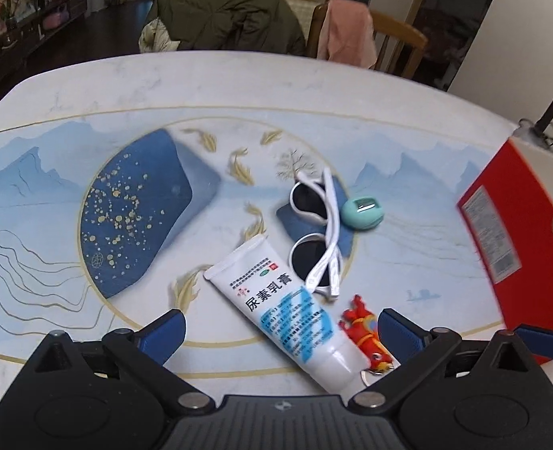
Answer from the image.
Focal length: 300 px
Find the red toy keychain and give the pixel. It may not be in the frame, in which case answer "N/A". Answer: (365, 329)
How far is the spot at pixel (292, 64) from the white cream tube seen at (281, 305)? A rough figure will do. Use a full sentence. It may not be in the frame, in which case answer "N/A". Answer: Taking depth into account, the spot at pixel (292, 64) and the white cream tube seen at (281, 305) are 41 centimetres apart.
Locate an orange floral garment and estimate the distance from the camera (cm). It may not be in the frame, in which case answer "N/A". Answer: N/A
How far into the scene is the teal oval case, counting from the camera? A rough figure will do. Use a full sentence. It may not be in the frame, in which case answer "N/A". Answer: The teal oval case appears at a camera distance of 25 centimetres.
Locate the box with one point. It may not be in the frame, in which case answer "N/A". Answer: (525, 229)
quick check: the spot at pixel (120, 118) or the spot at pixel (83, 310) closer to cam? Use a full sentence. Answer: The nearer to the camera, of the spot at pixel (120, 118) and the spot at pixel (83, 310), is the spot at pixel (83, 310).
